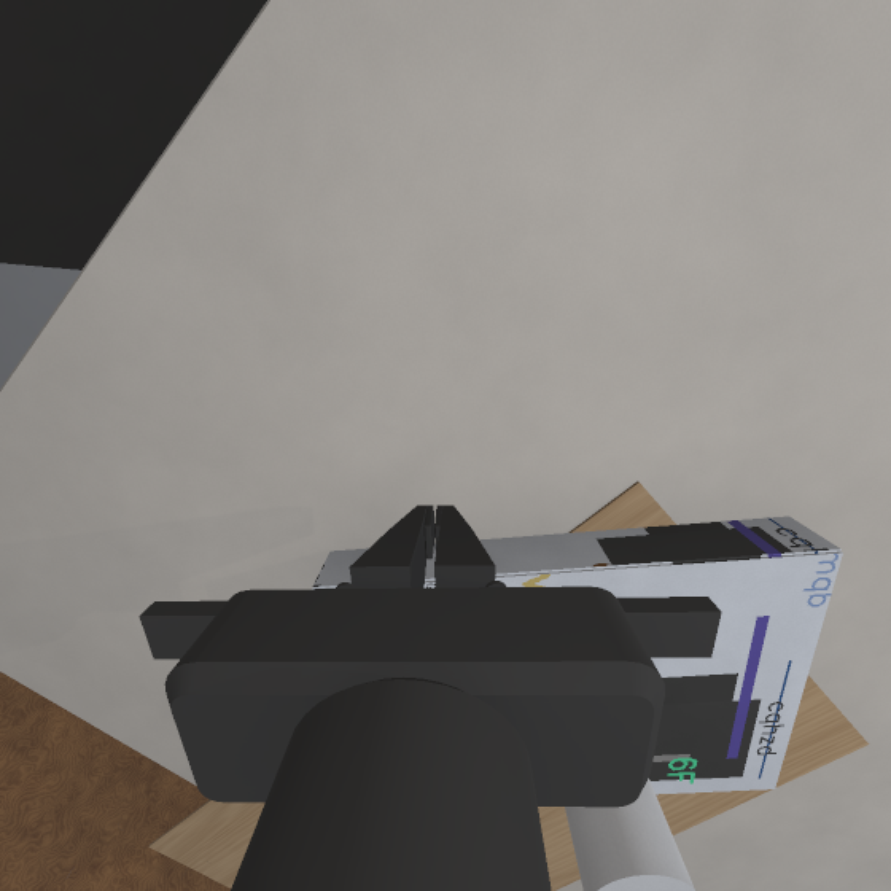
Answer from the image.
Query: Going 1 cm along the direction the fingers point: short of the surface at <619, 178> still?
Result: Yep
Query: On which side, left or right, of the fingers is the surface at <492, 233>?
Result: The answer is right.
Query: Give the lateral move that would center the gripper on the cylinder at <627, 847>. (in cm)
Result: Estimate: 6.3 cm to the right.
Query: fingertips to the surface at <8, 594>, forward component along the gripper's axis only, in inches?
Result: Approx. 1.1 in.
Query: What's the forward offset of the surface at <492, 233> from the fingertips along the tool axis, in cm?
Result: Looks like 2.6 cm.
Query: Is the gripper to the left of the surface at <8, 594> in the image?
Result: Nope
